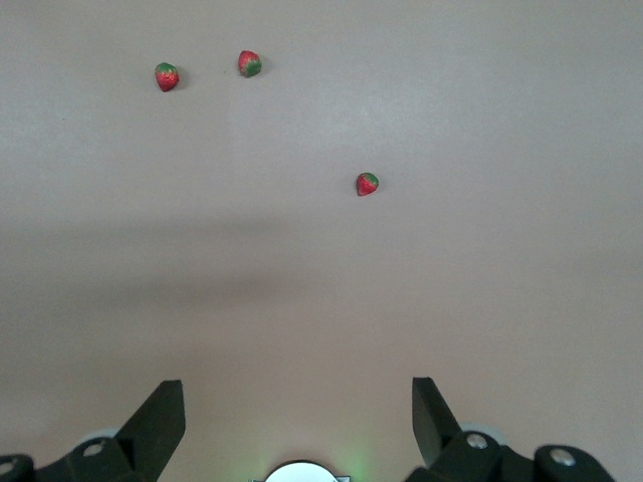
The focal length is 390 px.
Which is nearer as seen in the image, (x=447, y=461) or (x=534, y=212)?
(x=447, y=461)

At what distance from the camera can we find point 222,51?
561 millimetres

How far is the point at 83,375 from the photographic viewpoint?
0.65 m

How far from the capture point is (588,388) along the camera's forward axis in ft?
2.35

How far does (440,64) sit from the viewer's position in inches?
22.80

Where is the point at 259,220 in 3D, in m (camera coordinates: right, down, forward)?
(-0.102, -0.035, 0.617)

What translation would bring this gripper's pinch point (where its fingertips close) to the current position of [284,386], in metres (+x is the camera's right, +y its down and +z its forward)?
(-0.058, 0.193, 0.519)

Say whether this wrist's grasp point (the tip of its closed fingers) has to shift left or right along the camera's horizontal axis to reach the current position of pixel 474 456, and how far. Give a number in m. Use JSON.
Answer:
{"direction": "right", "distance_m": 0.049}

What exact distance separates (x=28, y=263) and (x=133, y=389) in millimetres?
266

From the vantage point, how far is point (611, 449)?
0.75 meters

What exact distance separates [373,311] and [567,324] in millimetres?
350

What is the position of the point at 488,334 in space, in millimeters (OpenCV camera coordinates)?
(290, 163, 681)

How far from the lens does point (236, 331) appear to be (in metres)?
0.66

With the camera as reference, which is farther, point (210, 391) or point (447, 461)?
point (210, 391)

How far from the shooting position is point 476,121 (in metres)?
0.60

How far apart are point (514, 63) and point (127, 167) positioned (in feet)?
2.00

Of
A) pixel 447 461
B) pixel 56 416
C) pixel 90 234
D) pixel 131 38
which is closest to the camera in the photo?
pixel 447 461

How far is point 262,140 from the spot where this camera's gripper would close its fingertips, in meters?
0.48

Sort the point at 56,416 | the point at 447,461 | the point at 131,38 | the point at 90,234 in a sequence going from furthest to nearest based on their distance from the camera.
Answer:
the point at 56,416, the point at 90,234, the point at 131,38, the point at 447,461

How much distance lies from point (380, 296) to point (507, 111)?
355 millimetres

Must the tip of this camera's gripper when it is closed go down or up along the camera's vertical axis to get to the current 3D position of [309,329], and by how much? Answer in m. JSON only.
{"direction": "down", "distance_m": 0.089}

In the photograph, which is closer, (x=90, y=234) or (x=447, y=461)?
(x=447, y=461)

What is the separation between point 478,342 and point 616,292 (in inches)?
10.06

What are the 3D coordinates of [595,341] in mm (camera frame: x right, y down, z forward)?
(489, 179, 694)

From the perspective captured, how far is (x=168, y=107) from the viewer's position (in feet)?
1.88

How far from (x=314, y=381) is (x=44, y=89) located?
0.62 meters

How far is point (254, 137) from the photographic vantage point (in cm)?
58.9
